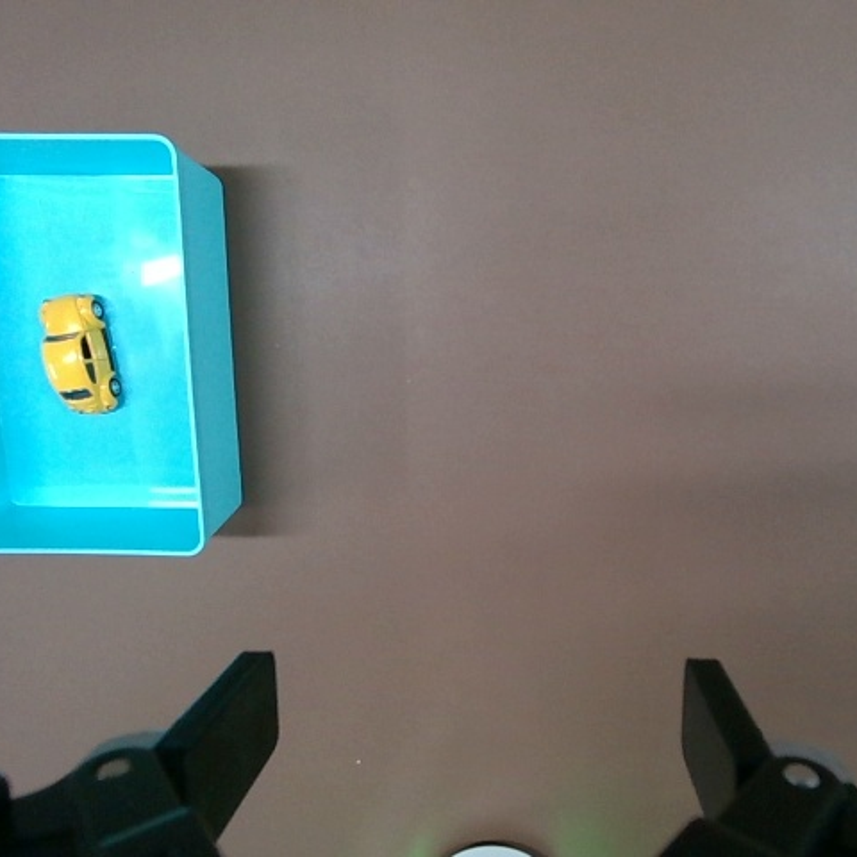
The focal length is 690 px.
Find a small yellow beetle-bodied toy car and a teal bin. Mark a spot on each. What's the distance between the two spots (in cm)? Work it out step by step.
Small yellow beetle-bodied toy car: pixel (77, 347), depth ≈ 59.1 cm
Teal bin: pixel (113, 218), depth ≈ 60.8 cm
Offset across the image ≈ 11.8 cm
Depth offset = 60.8 - 59.1 = 1.7 cm
Distance = sqrt(offset across the image^2 + depth offset^2) = sqrt(11.8^2 + 1.7^2) = 11.9 cm
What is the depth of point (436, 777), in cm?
70.1
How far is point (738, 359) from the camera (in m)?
0.629
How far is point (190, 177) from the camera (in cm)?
53.1
